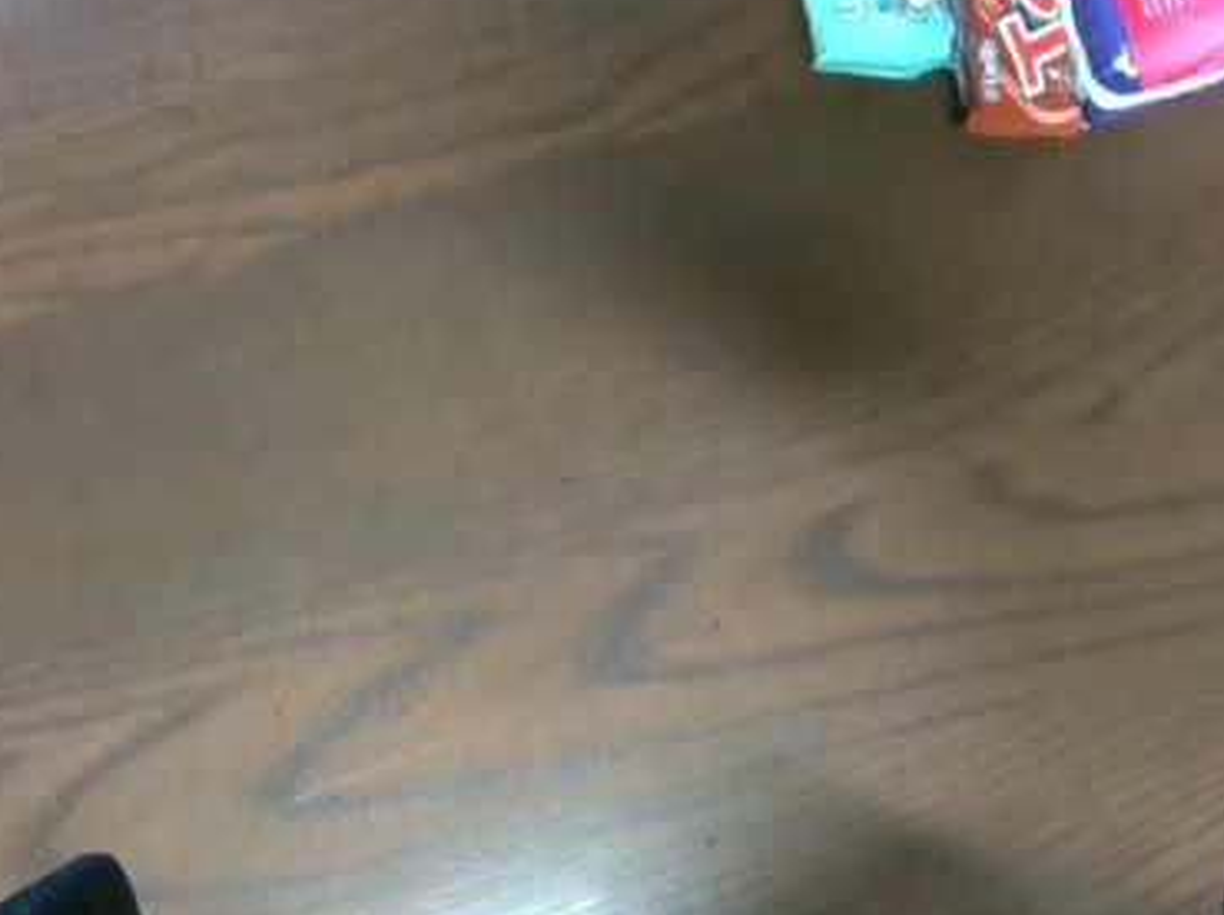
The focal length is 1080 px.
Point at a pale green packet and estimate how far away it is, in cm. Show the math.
Location: (884, 41)
Edges: (807, 13), (950, 13)
Span in the image = 950 - 807 = 143 px
Real span ≈ 6.3 cm
Depth = focal length * real span / span in the image = 1080 * 6.3 / 143 = 47.6 cm
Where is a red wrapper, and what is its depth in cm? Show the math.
Location: (1010, 14)
Edges: (958, 57), (1066, 39)
Span in the image = sqrt((1066 - 958)^2 + (57 - 39)^2) = 109 px
Real span ≈ 4.3 cm
Depth = focal length * real span / span in the image = 1080 * 4.3 / 109 = 42.6 cm
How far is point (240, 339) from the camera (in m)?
0.456
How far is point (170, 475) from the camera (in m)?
0.447
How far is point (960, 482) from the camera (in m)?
0.435
